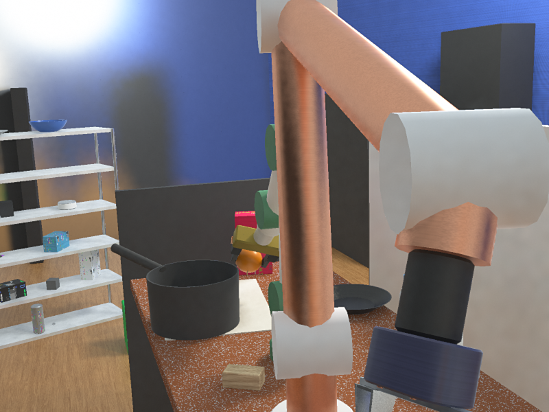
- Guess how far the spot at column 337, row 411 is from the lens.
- 0.9 meters.
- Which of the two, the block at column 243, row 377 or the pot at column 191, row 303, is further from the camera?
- The pot.
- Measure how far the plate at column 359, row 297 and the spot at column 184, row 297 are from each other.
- 0.5 meters.
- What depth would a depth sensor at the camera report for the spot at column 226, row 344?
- 1.3 meters.
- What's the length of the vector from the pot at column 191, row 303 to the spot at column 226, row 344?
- 0.1 meters.
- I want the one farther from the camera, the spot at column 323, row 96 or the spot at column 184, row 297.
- The spot at column 184, row 297.
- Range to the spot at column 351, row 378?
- 1.1 meters.
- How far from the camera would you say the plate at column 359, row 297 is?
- 1.5 meters.
